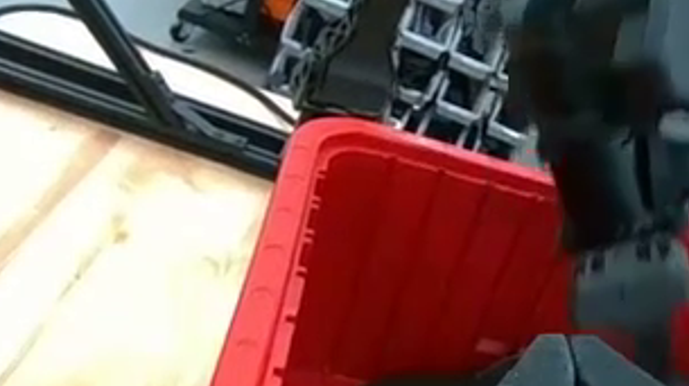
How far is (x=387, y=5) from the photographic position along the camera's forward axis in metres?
0.647

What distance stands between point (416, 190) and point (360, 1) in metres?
0.248

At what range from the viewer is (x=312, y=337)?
1.732 ft

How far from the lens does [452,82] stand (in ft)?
7.703

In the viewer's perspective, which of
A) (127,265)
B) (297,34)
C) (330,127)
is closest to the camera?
(330,127)

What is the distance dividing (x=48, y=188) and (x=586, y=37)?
489mm

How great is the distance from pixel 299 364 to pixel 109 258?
175mm

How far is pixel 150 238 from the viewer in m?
0.635

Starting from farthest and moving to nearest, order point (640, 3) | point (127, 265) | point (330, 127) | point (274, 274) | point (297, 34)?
1. point (297, 34)
2. point (127, 265)
3. point (330, 127)
4. point (274, 274)
5. point (640, 3)

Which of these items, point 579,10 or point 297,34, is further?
point 297,34

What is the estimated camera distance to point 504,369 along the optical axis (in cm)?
52.0

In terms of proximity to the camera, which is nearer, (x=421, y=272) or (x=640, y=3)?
(x=640, y=3)

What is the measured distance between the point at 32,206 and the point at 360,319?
282 millimetres

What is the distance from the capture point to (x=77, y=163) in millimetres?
688

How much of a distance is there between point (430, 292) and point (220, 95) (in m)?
0.430

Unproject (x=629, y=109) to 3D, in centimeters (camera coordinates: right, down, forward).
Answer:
(12.8, -3.8, 31.2)

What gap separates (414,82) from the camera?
230.0 cm

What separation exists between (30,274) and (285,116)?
1.165 feet

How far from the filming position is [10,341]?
51.4cm

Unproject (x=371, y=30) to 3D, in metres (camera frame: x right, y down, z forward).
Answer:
(0.027, -0.144, 0.663)

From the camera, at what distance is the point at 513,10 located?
1.165 feet

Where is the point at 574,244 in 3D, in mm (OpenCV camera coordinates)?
(119, 27, 361)

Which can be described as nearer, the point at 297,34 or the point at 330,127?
the point at 330,127
